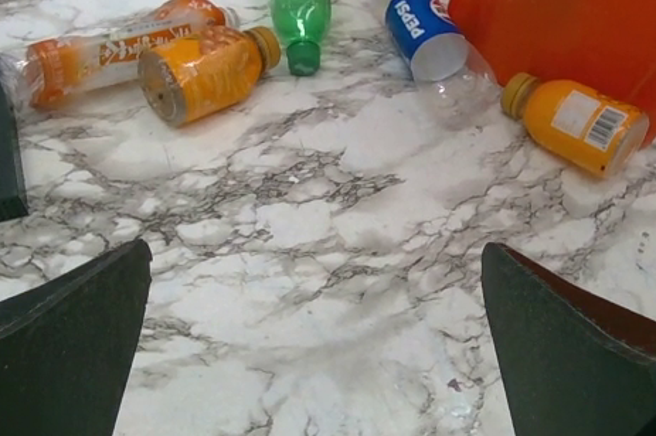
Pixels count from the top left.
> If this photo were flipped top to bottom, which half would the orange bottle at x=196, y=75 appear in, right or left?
left
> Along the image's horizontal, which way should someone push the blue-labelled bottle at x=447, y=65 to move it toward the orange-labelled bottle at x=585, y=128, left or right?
right
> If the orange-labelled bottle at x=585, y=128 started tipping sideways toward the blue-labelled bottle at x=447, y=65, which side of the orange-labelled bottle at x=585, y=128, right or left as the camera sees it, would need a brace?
left
